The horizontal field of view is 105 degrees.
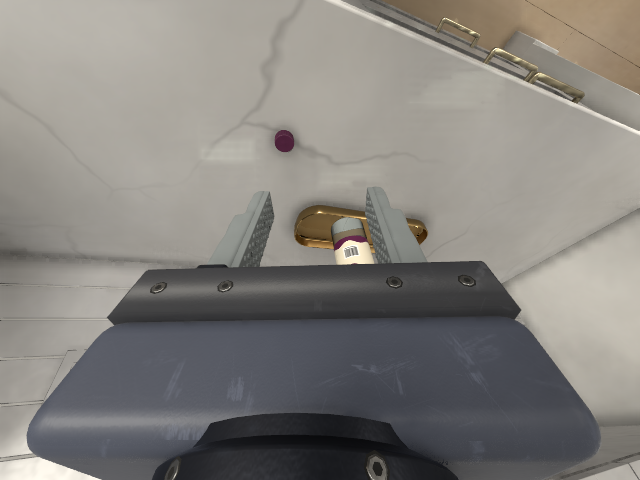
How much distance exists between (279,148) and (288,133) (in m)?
0.03

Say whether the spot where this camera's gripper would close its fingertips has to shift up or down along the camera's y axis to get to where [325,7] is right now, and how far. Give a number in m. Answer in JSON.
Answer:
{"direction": "up", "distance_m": 0.257}

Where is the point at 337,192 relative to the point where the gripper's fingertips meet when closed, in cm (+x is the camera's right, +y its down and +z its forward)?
(3.9, -8.0, 37.4)

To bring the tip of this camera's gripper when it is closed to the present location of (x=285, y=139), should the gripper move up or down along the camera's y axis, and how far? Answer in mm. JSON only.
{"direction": "up", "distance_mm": 143}

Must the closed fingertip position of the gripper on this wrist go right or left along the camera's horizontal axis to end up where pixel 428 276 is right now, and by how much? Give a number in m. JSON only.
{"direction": "right", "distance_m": 0.033}

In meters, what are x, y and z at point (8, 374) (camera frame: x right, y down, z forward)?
(-0.585, 0.252, 0.457)

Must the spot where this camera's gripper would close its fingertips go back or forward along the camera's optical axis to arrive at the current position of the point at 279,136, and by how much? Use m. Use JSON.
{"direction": "forward", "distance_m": 0.240}

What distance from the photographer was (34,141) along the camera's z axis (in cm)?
38.0

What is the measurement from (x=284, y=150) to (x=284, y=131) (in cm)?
3.1

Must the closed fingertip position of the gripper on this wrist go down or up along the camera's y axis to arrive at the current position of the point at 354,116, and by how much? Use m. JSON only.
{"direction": "up", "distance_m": 0.181}

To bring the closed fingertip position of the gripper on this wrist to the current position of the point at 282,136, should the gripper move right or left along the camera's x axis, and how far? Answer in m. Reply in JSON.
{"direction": "left", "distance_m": 0.061}

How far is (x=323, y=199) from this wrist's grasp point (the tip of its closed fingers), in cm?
39.1

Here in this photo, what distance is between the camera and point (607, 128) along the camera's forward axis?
0.48 meters

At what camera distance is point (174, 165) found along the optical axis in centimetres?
44.0

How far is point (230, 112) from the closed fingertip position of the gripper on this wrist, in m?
0.31

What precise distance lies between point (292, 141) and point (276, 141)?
0.088 feet

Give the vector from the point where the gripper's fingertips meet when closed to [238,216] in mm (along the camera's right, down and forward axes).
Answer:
(-43, 12, -31)

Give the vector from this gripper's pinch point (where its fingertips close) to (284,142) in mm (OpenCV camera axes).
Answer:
(-59, -140, 249)

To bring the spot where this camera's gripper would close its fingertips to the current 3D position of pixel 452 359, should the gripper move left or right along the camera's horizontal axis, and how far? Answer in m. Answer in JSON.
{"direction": "right", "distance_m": 0.029}

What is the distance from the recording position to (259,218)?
0.433ft
